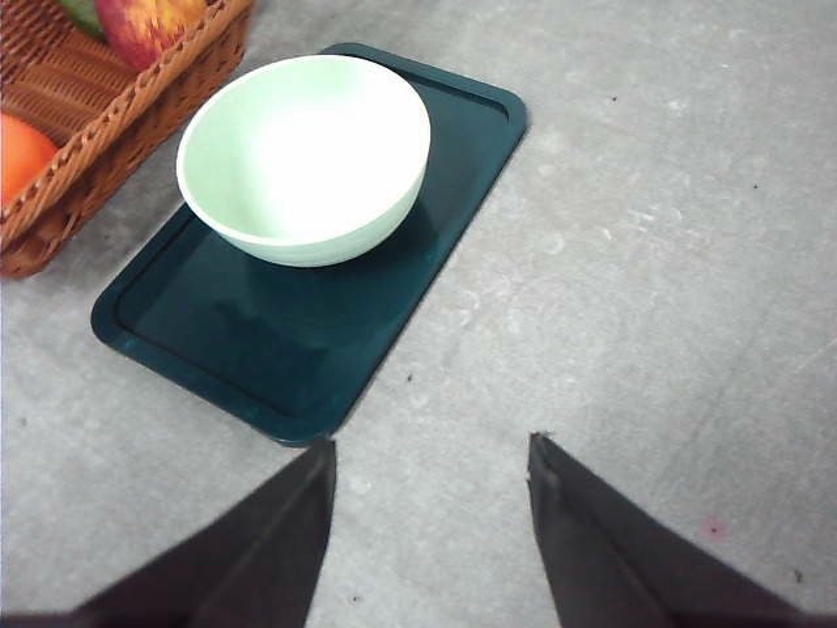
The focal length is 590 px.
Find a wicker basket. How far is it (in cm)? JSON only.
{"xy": [109, 114], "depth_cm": 32.9}
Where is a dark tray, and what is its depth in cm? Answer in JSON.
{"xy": [280, 346], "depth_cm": 32.0}
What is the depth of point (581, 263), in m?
0.337
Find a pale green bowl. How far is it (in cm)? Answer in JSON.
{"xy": [304, 157], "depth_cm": 36.4}
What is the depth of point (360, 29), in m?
0.447
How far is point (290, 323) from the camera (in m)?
0.326
